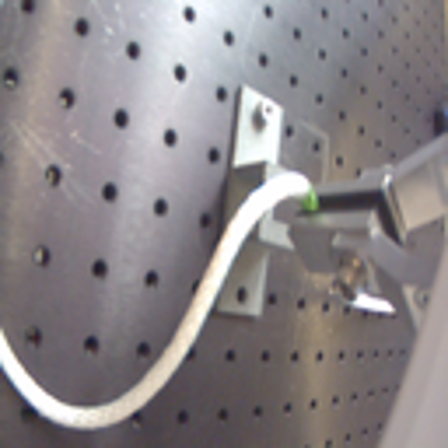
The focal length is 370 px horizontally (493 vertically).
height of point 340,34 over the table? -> Its height is 0.0 in.
